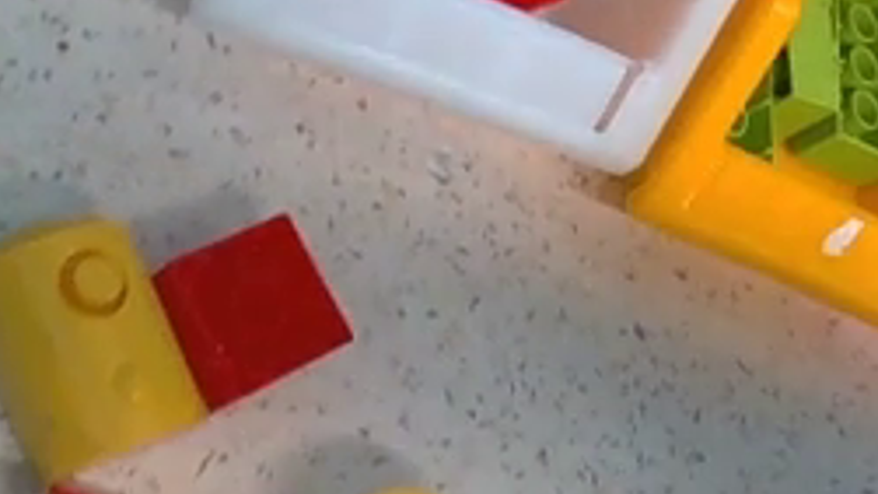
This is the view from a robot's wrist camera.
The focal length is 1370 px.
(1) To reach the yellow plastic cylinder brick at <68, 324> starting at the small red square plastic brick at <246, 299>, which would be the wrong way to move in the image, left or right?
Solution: Right
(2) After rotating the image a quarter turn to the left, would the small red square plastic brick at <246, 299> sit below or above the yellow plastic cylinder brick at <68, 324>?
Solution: Above
